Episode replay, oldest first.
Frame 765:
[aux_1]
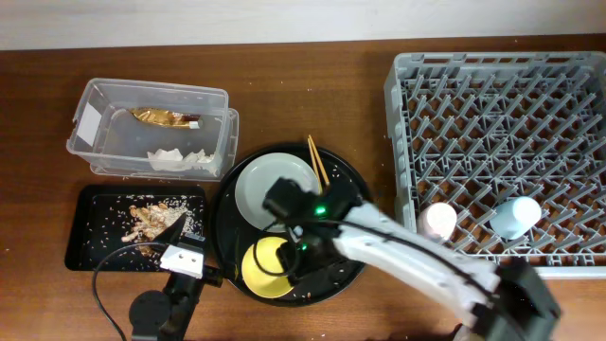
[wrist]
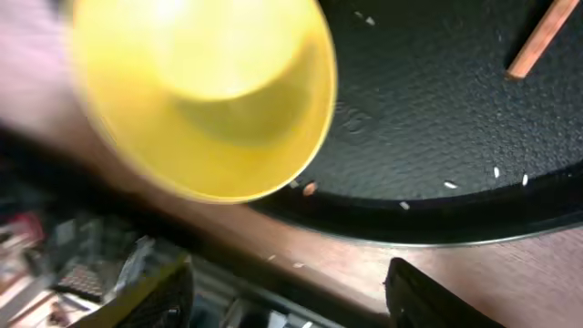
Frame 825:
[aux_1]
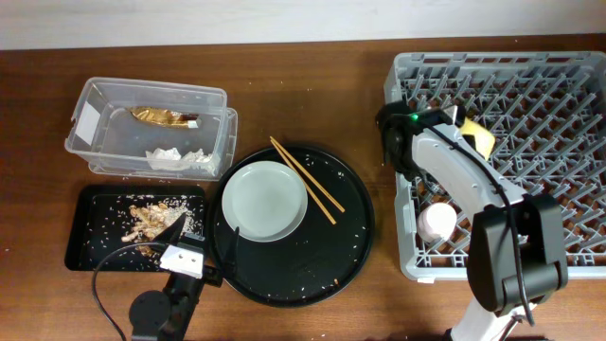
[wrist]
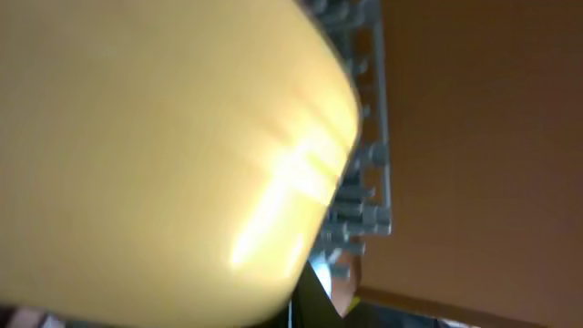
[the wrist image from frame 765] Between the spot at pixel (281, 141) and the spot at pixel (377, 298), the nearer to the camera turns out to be the spot at pixel (281, 141).
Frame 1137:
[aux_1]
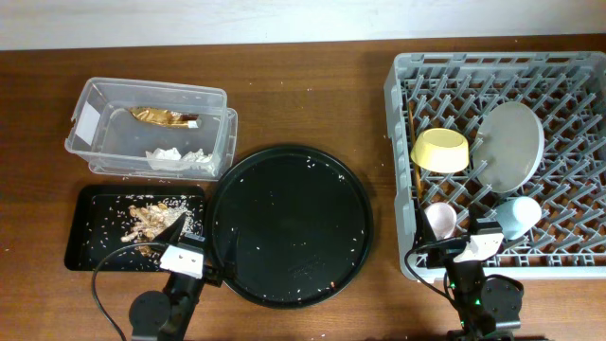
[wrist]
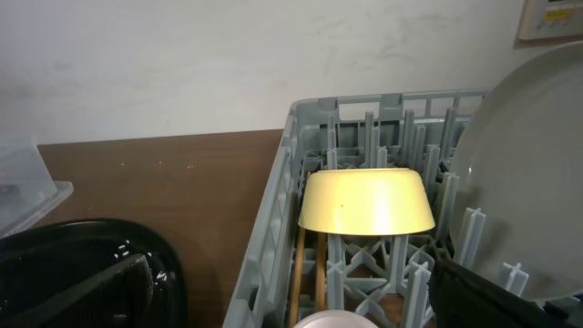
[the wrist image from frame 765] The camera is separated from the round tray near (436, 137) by 6.6 inches.
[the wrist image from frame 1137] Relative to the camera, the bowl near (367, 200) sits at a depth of 8.7 inches.
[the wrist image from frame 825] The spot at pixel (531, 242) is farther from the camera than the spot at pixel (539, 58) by 3.9 inches.
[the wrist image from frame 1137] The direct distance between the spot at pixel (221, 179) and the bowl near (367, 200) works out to 12.2 inches.
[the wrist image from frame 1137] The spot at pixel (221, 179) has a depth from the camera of 19.0 inches.
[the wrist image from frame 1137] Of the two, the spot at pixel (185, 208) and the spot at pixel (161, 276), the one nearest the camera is the spot at pixel (161, 276).
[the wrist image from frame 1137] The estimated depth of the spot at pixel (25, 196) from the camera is 16.9 inches.
